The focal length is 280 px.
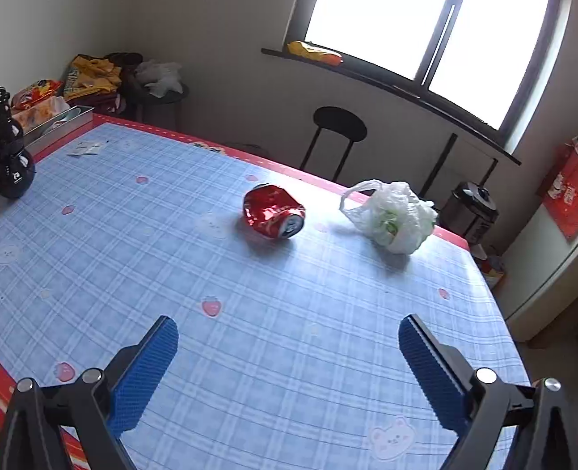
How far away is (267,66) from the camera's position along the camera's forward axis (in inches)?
43.72

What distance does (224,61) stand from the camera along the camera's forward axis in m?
1.100

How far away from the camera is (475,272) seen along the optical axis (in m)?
0.518

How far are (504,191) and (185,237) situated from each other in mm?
1809

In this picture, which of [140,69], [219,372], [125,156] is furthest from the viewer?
[140,69]

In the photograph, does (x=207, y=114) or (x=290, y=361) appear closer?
(x=290, y=361)

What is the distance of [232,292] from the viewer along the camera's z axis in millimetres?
352

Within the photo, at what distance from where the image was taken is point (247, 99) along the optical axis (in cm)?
122.2

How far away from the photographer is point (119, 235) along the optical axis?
1.195ft

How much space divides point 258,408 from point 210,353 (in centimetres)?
8.2

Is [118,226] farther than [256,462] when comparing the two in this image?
Yes

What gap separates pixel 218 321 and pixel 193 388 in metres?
0.091

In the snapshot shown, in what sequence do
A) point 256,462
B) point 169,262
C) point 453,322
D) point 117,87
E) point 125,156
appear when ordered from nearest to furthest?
1. point 256,462
2. point 169,262
3. point 453,322
4. point 125,156
5. point 117,87

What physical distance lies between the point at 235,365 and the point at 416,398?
24.0 cm

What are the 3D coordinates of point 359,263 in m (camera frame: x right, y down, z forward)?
(0.120, 0.047, 0.455)

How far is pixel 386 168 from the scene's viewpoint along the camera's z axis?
139.8 centimetres

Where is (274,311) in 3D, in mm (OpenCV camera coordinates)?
(-19, 99, 346)

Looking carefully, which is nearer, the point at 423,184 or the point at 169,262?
the point at 169,262

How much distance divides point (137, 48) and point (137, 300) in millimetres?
1438

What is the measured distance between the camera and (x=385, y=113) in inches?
47.17

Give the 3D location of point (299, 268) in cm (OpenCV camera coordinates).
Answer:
(1.6, 5.0, 41.5)

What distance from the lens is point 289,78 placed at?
113.9 centimetres

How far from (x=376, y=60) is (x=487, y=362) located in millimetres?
1386
